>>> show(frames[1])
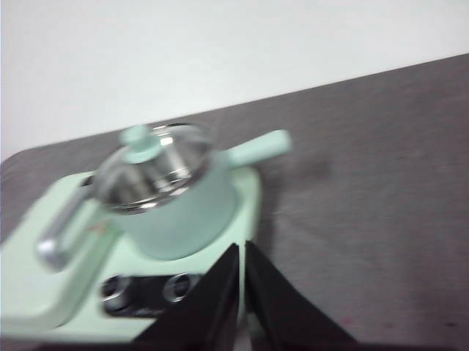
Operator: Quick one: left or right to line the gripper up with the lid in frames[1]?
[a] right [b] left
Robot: [b]
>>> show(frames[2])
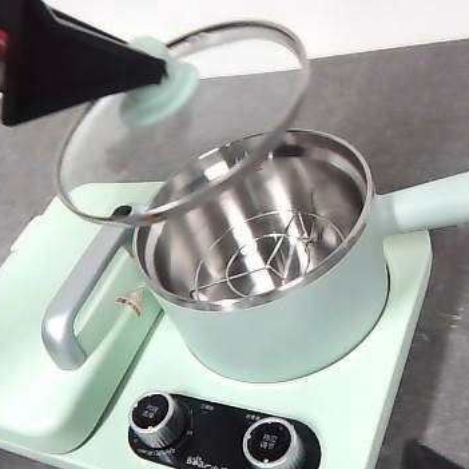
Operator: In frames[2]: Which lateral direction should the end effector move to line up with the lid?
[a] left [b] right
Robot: [a]
